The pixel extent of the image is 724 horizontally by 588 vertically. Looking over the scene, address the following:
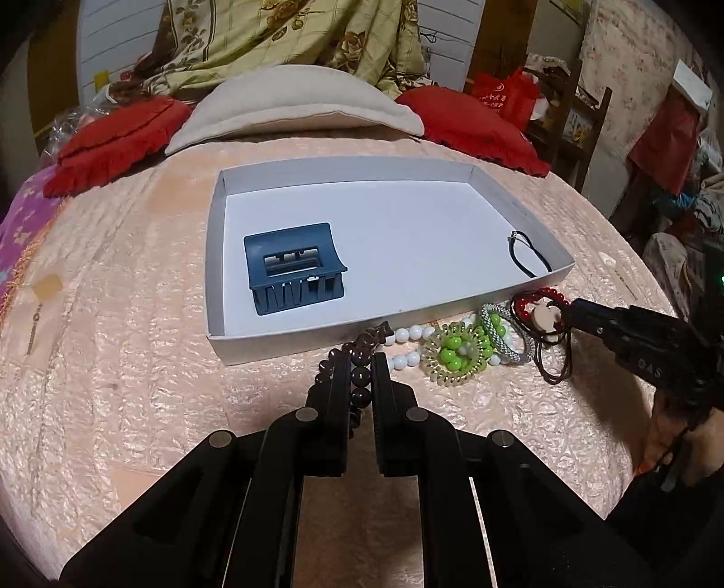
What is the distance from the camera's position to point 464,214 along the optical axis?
0.987ft

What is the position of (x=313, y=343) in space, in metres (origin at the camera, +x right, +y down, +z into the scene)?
(-0.026, 0.028, 0.160)

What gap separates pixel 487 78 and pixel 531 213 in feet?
4.010

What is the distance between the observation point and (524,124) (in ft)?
2.837

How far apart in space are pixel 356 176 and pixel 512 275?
20.4 centimetres

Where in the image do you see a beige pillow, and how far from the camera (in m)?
[294, 104], 0.349 m

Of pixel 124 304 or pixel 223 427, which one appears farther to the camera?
pixel 124 304

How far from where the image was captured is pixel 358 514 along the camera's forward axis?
0.361ft

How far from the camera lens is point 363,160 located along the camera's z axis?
0.296 meters

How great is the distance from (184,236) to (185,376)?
0.143 metres

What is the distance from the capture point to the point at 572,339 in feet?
0.660

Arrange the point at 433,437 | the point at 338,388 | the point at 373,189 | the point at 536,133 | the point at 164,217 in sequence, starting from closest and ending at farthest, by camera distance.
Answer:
the point at 433,437
the point at 338,388
the point at 164,217
the point at 373,189
the point at 536,133

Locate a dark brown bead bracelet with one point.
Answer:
(362,353)

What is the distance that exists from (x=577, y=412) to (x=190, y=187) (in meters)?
0.448

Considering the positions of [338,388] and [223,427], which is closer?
[338,388]

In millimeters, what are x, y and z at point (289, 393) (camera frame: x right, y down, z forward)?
(-40, 56, 150)

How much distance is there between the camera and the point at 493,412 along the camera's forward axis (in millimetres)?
155

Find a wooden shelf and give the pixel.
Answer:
[584,118]

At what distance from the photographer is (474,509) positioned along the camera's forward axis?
0.146ft

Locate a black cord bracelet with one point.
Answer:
[527,258]

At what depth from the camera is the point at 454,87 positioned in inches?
40.07

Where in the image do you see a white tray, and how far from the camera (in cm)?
(217,226), 21.1 cm
